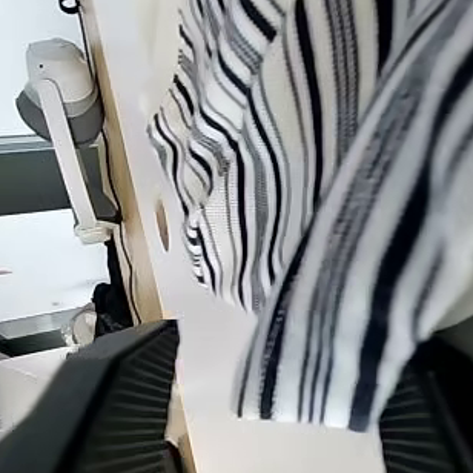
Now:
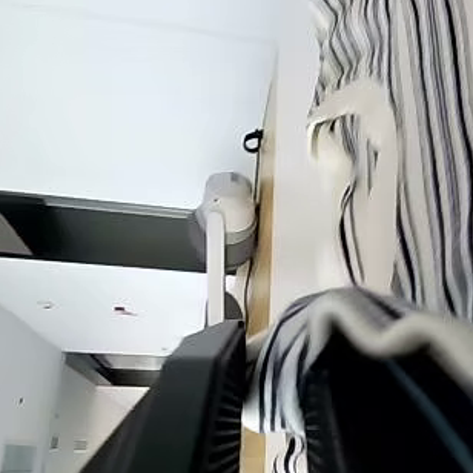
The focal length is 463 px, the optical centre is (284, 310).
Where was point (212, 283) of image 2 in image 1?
[68, 168]
